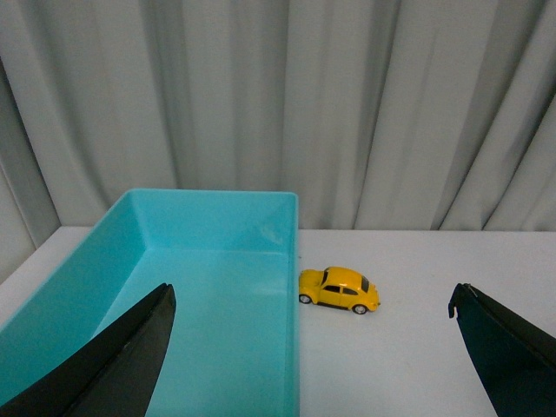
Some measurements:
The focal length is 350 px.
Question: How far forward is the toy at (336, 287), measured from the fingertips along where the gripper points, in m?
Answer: 0.242m.

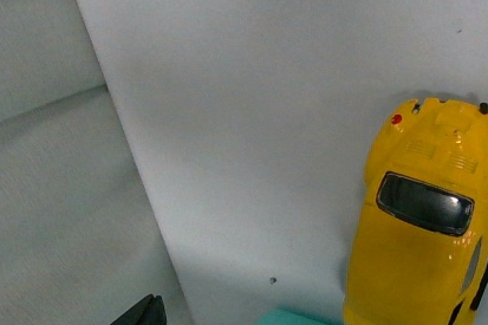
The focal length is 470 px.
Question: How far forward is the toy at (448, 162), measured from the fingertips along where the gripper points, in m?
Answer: 0.040m.

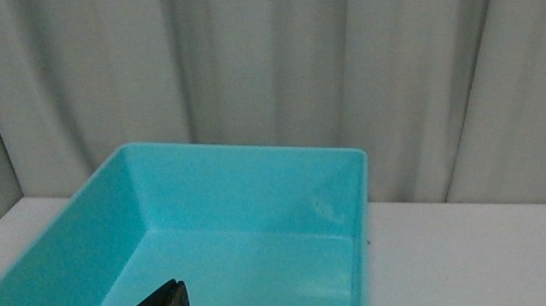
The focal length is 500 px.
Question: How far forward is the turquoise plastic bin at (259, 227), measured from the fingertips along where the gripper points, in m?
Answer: 0.352m.

